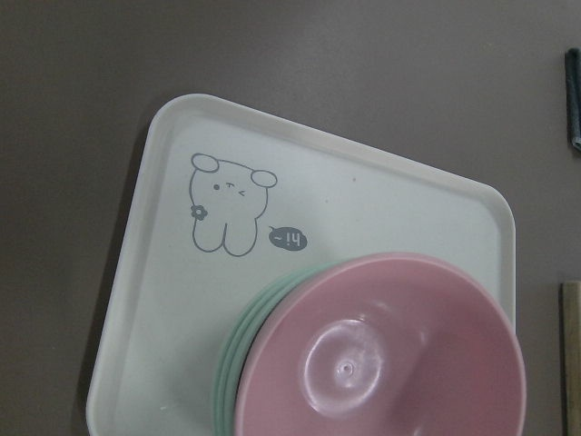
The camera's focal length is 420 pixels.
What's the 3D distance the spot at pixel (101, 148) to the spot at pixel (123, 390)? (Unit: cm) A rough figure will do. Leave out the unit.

14

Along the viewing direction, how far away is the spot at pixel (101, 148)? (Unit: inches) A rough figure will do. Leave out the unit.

10

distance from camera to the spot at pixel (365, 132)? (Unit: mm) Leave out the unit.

333

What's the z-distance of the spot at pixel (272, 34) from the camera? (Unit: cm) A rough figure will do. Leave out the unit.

32

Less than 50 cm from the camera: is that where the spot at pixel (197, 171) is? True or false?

True

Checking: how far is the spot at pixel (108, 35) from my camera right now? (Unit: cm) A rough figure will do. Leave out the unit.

27

